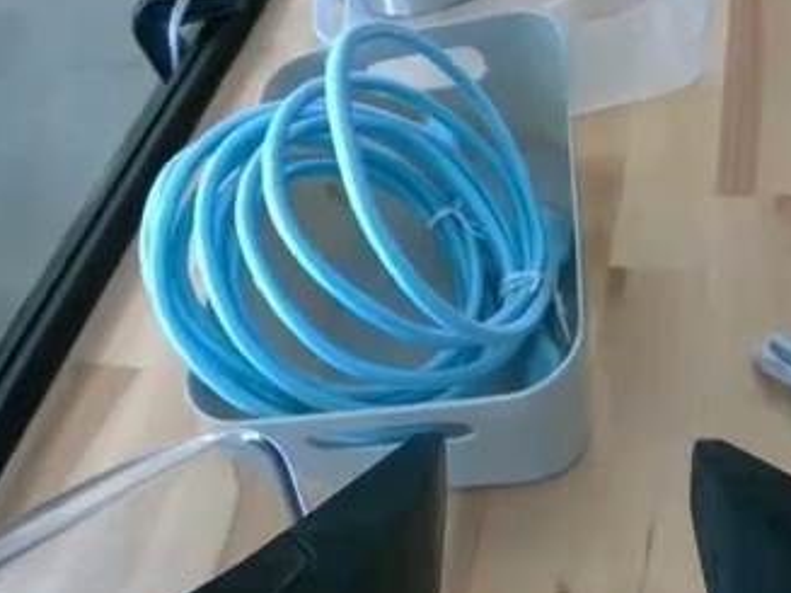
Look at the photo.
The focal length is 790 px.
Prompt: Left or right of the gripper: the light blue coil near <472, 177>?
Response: left

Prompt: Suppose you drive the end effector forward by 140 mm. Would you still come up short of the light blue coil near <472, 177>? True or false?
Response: true

